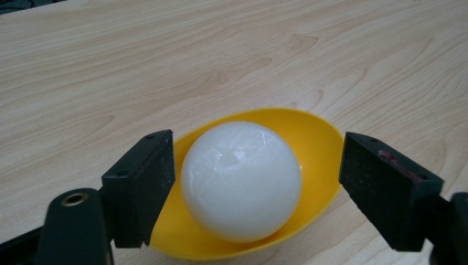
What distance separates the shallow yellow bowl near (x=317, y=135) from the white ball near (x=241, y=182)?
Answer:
Roughly 65 millimeters in a straight line.
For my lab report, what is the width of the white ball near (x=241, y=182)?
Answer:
I'd put it at 61 millimeters.
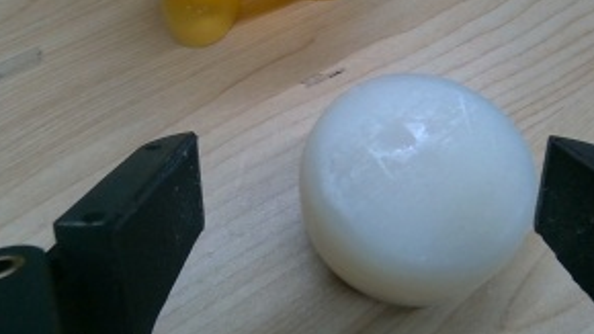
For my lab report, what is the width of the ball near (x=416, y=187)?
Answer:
I'd put it at 62 millimeters.
